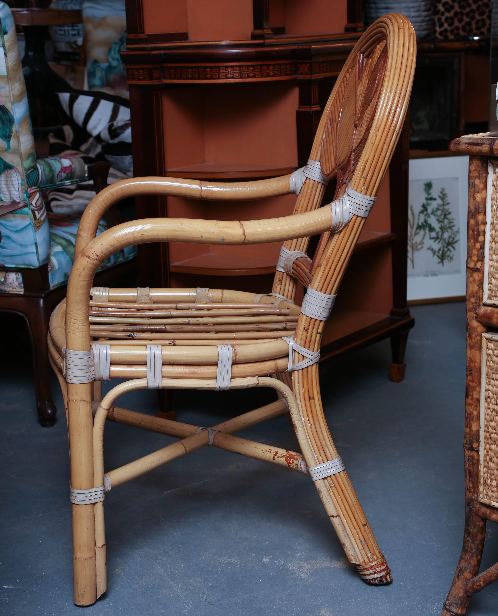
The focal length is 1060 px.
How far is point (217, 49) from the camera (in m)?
2.161
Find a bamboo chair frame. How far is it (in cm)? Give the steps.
Pixel: (233, 311)
Edges: (74, 600), (401, 18)
Size in the image = sqrt((401 - 74)^2 + (600 - 18)^2) = 668 px
Actual size ≈ 111.6 cm
Distance from the camera = focal length * actual size / size in the image = 1060 * 111.6 / 668 = 177.1 cm
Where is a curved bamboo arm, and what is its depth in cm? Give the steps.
Pixel: (171, 235)
Edges: (68, 286), (353, 217)
Size in the image = sqrt((353 - 68)^2 + (286 - 217)^2) = 293 px
Actual size ≈ 45.3 cm
Distance from the camera = focal length * actual size / size in the image = 1060 * 45.3 / 293 = 163.9 cm
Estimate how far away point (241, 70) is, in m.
2.175
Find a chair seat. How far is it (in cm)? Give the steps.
Pixel: (186, 331)
Edges: (50, 327), (291, 334)
Size in the image = sqrt((291 - 50)^2 + (334 - 327)^2) = 241 px
Actual size ≈ 41.7 cm
Distance from the camera = focal length * actual size / size in the image = 1060 * 41.7 / 241 = 183.4 cm
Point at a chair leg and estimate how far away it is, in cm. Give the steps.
Pixel: (82, 483)
Edges: (80, 383), (86, 605)
Size in the image = sqrt((86 - 80)^2 + (605 - 383)^2) = 222 px
Actual size ≈ 35.6 cm
Distance from the camera = focal length * actual size / size in the image = 1060 * 35.6 / 222 = 170.0 cm
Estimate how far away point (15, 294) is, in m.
2.427
